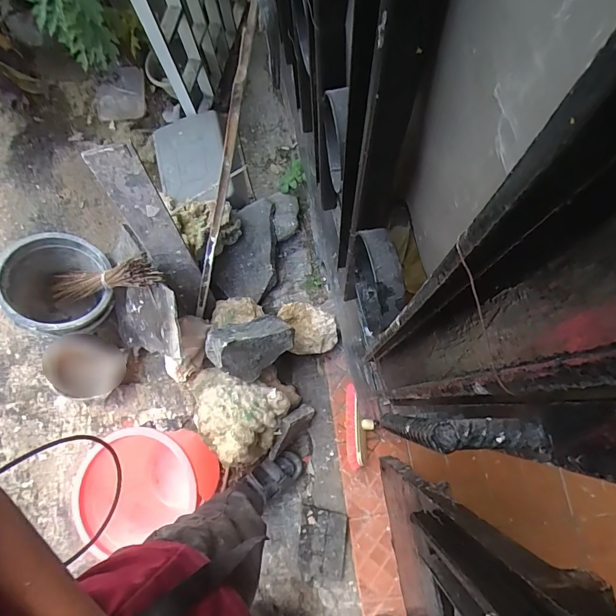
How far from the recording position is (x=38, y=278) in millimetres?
1252

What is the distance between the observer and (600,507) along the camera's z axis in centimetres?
104.0

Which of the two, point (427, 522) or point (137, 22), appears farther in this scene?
point (137, 22)

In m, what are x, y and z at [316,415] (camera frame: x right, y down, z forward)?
(0.024, 0.315, 1.157)

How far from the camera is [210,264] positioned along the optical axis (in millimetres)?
1099

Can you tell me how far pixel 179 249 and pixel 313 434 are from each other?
64.3cm

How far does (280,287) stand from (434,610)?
943mm

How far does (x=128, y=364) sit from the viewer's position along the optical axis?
132.8 cm

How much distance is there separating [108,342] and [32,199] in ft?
2.27

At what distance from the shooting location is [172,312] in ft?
3.41

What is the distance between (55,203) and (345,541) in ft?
5.05

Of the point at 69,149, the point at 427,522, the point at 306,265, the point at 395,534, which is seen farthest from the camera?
the point at 69,149

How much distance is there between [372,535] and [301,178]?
1062mm

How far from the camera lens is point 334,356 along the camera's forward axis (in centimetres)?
118.4

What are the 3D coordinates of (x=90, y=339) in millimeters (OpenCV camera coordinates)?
(-734, 107, 1337)

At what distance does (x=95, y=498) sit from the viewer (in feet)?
3.25

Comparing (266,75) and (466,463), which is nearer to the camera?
(466,463)

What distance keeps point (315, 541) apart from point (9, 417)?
1050mm

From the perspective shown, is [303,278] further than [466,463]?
Yes

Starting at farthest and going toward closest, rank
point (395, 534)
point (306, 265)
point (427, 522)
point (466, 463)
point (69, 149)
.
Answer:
point (69, 149) > point (306, 265) > point (466, 463) > point (395, 534) > point (427, 522)

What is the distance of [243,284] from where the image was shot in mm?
1282

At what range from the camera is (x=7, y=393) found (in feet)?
4.33

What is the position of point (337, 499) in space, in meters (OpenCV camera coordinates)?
(0.083, 0.530, 1.096)
